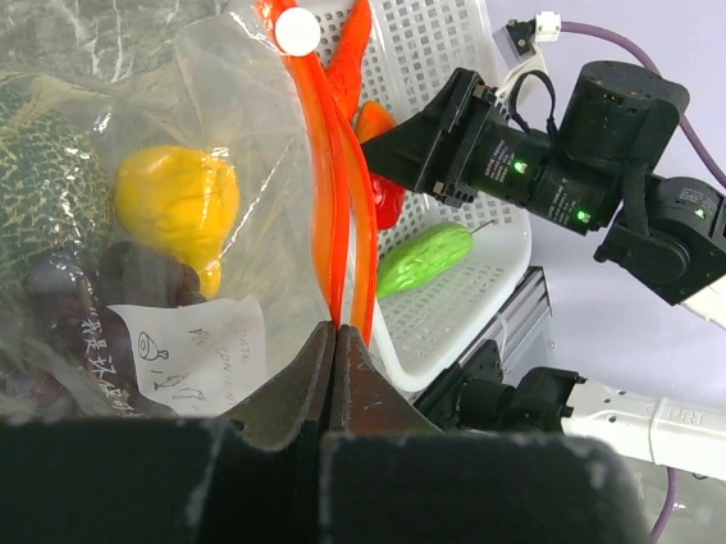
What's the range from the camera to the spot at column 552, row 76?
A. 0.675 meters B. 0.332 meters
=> A. 0.675 meters
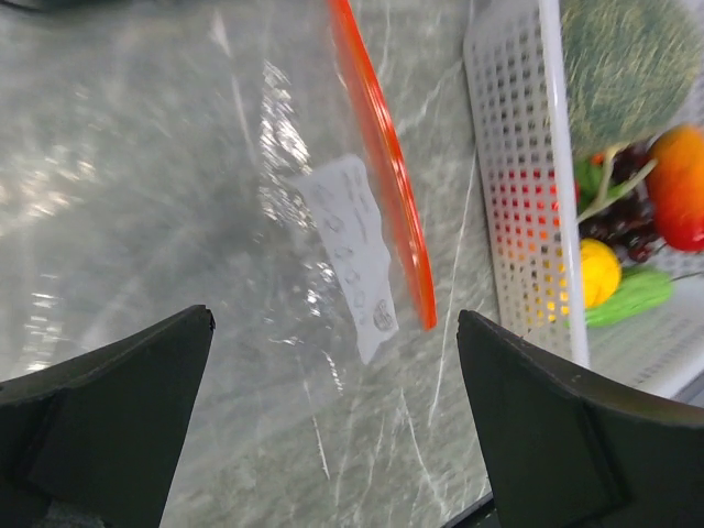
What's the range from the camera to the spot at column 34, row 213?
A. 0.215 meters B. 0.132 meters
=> A. 0.215 meters
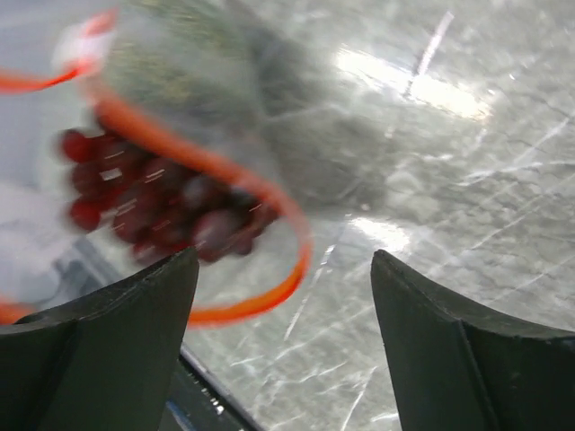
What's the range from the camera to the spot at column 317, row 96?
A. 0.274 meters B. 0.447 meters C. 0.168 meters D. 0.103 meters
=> A. 0.274 meters
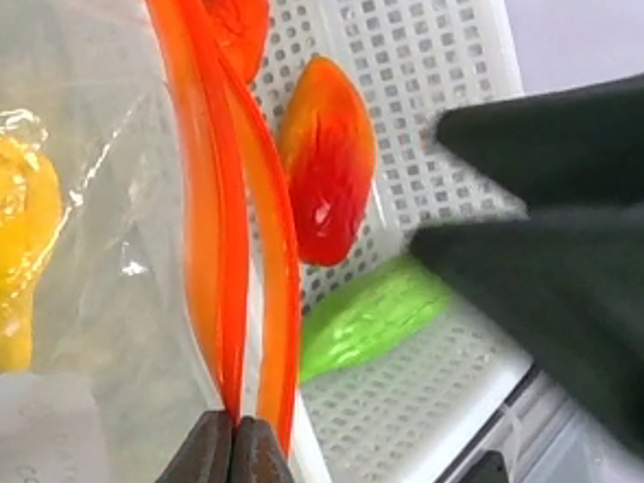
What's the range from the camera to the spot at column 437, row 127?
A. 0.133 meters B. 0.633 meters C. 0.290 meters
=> C. 0.290 meters
